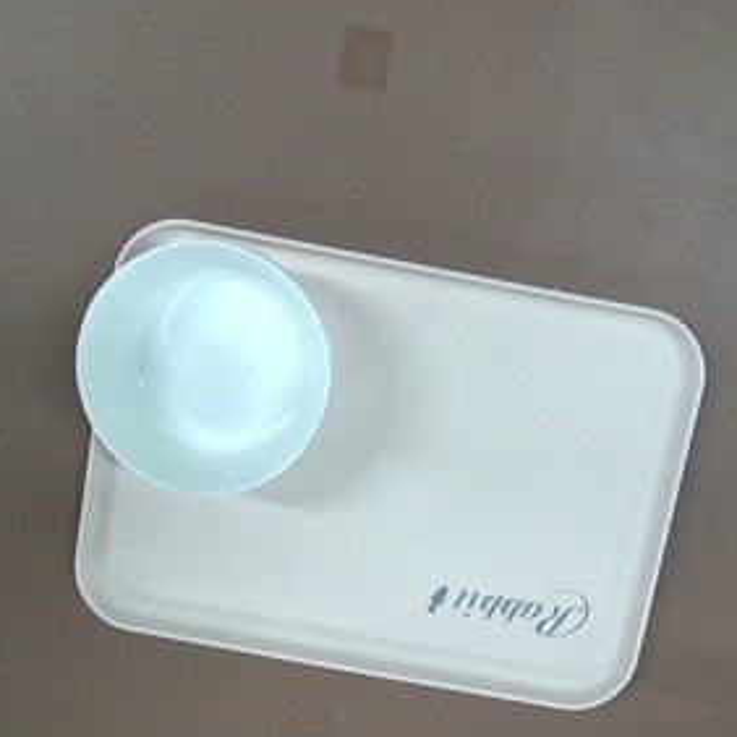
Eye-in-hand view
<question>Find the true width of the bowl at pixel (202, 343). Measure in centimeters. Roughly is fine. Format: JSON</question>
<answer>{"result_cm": 12}</answer>
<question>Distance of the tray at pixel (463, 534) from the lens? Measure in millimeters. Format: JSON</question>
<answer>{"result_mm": 544}</answer>
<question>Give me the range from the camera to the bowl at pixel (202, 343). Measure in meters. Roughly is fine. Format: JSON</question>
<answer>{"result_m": 0.51}</answer>
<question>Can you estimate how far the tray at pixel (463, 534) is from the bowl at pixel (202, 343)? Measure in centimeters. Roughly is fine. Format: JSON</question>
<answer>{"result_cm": 17}</answer>
